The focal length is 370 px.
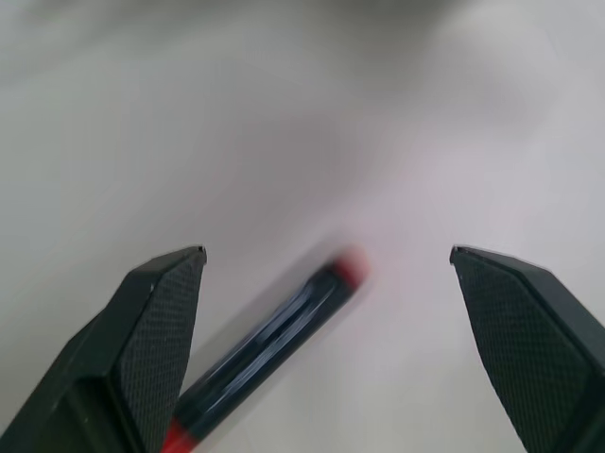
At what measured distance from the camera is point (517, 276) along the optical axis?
75 mm

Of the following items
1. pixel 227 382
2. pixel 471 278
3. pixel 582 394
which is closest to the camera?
pixel 582 394

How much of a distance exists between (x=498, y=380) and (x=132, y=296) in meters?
0.08

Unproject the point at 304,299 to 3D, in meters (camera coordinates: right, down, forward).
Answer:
(0.003, 0.033, 0.171)

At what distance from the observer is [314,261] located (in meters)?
0.19

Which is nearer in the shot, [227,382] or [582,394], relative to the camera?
[582,394]

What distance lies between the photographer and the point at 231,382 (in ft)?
0.51

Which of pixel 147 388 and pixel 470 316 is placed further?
pixel 470 316

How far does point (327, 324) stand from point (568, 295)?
0.12 m

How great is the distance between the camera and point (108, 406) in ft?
0.19

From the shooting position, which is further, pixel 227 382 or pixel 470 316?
pixel 227 382

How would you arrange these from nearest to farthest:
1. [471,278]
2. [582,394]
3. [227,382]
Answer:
1. [582,394]
2. [471,278]
3. [227,382]

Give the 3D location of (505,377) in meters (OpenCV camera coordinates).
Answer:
(0.043, 0.032, 0.077)

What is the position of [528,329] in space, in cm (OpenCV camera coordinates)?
(4.3, 1.9, 6.9)

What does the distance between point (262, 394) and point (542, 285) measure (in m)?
0.13

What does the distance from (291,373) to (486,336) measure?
0.330 feet

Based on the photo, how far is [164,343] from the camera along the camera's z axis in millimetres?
73

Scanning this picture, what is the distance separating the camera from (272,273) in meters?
0.18

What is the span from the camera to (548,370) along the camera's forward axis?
64 mm

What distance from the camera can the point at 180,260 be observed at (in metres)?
0.09

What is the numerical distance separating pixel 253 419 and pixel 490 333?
112mm

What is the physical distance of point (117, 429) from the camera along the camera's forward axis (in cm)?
6.0
